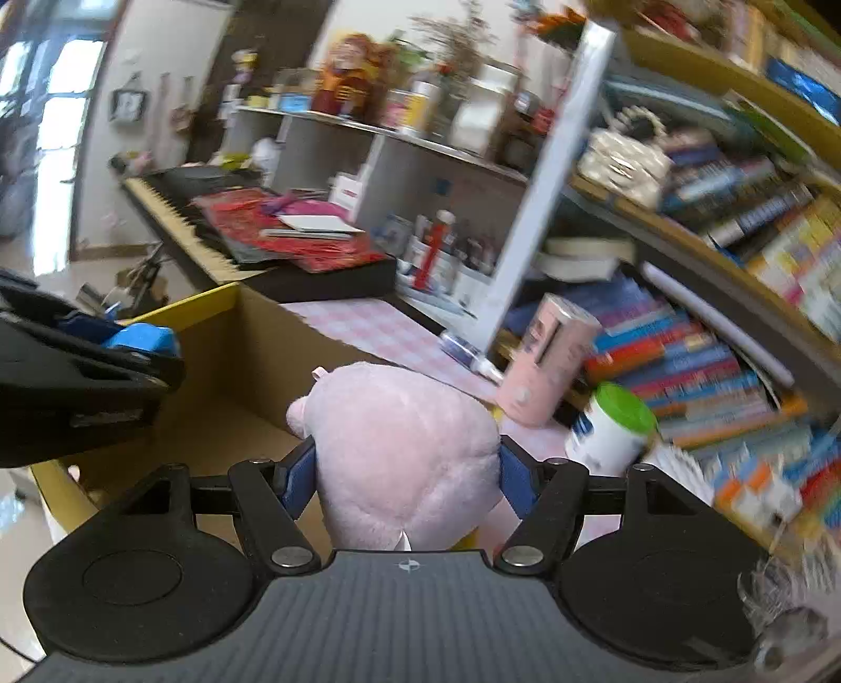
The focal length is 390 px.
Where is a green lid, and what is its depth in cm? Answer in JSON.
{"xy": [617, 402], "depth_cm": 43.3}
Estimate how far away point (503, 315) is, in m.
0.590
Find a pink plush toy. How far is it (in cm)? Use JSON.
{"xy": [407, 449], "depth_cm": 11.4}
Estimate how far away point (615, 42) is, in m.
0.407
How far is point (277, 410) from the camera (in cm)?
33.6
